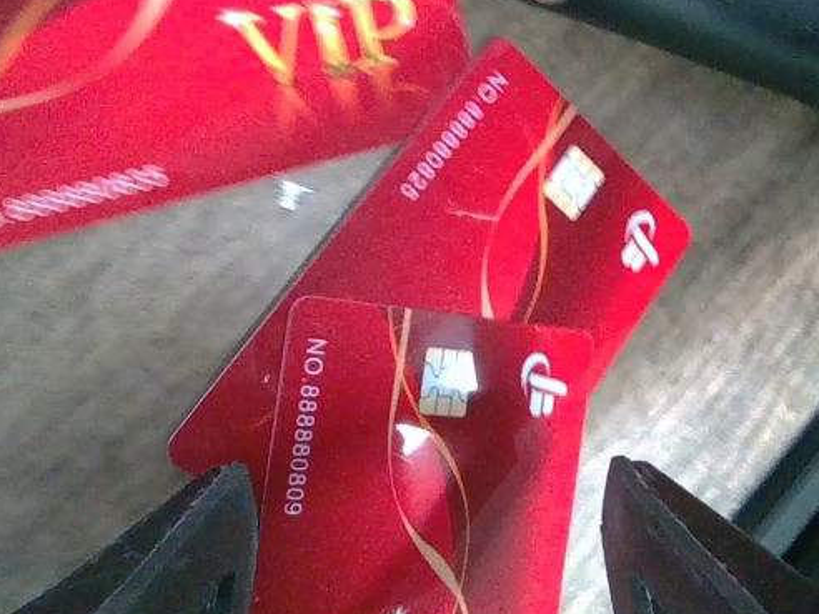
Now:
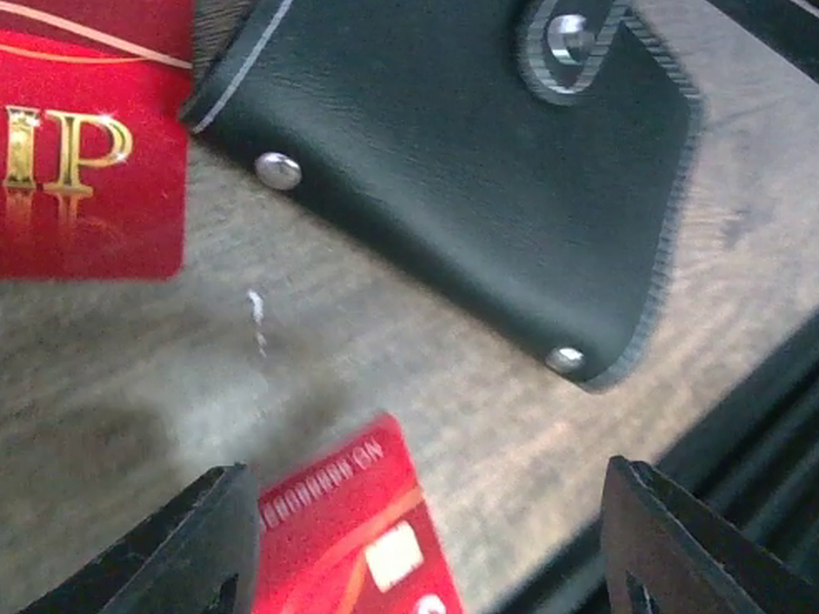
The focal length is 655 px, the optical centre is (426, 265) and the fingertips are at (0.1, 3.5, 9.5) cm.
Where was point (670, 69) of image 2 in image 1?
out of view
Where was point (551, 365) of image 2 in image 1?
out of view
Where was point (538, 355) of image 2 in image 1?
out of view
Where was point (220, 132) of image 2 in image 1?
out of view
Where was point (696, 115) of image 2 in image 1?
out of view
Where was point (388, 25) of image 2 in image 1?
out of view
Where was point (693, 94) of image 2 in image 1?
out of view
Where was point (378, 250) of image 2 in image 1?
[656, 38]
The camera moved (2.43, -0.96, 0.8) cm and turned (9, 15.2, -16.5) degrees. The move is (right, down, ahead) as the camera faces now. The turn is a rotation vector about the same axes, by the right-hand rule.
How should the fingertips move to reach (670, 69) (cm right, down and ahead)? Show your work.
Same point in image 1: out of view, so can't triangulate
Depth ≈ 15.4 cm
Right of the camera = (x − centre x) × depth / focal length = (670 − 426) × 15.4 / 655 = 5.7 cm
Down from the camera = (y − centre y) × depth / focal length = (69 − 265) × 15.4 / 655 = -4.6 cm
From the fingertips = (right, down, depth) − fingertips = (5.7, -4.6, 15.4) − (0.1, 3.5, 9.5) = (5.6, -8.1, 5.9) cm
Between the fingers? no
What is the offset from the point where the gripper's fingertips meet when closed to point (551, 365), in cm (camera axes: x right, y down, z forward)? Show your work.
Same point in image 1: out of view, so can't triangulate
Depth ≈ 14.1 cm
Right of the camera = (x − centre x) × depth / focal length = (551 − 426) × 14.1 / 655 = 2.7 cm
Down from the camera = (y − centre y) × depth / focal length = (365 − 265) × 14.1 / 655 = 2.2 cm
From the fingertips = (right, down, depth) − fingertips = (2.7, 2.2, 14.1) − (0.1, 3.5, 9.5) = (2.6, -1.3, 4.6) cm
Between the fingers? no
